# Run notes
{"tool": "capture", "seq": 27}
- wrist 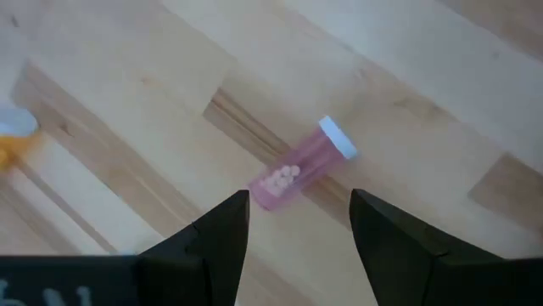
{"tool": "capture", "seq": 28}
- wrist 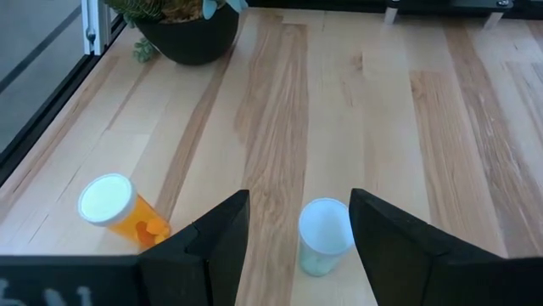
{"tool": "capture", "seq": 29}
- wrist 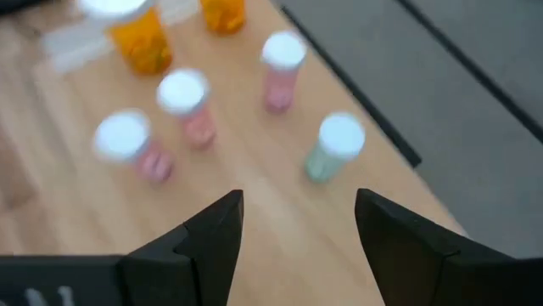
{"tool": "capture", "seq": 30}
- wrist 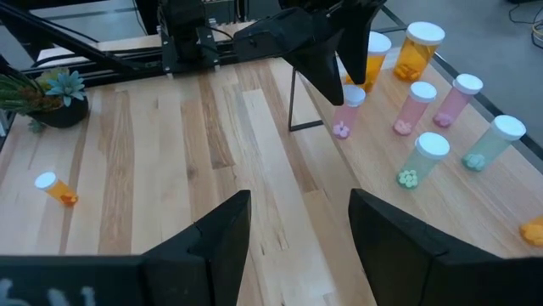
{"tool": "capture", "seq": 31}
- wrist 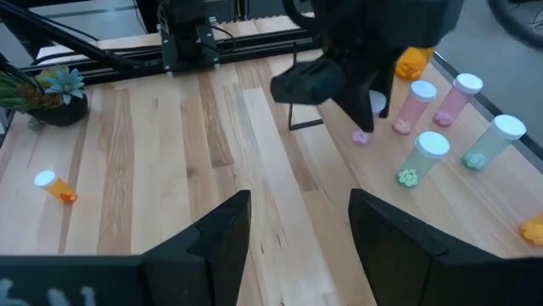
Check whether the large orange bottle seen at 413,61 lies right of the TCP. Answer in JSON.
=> {"answer": true}
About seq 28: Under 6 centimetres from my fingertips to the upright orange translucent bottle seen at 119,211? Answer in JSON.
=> {"answer": false}
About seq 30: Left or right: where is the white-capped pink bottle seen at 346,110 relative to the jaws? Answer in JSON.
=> {"answer": "right"}
